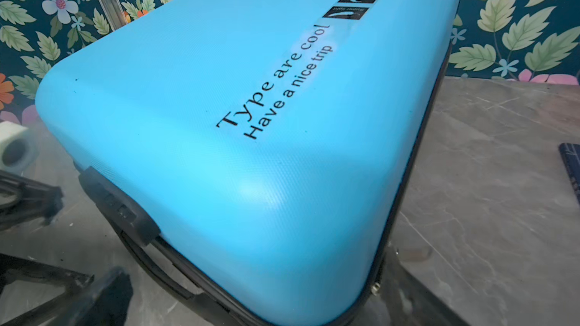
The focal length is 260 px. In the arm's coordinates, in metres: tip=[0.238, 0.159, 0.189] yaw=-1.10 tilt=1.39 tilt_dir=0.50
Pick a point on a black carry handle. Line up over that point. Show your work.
Black carry handle: at (134, 225)
Going straight down, the gripper lands at: (252, 288)
Error right in the picture ≈ -0.067 m
Error up in the picture ≈ 0.040 m
Picture right, in the arm's axes = (cos(yaw), sin(yaw)) = (cos(-1.10), sin(-1.10)) = (0.454, -0.891)
Picture up, in the arm's axes = (-sin(yaw), cos(yaw)) = (0.891, 0.454)
Move = error right × picture right + error up × picture up = -0.067 × (0.454, -0.891) + 0.040 × (0.891, 0.454) = (0.005, 0.078) m
Goal = tip + move = (0.238, 0.159) + (0.005, 0.078) = (0.243, 0.237) m
Distance to move = √(0.005² + 0.078²) = 0.078 m
Already lined up (within 0.02 m)? 0.078 ≥ 0.02, so no
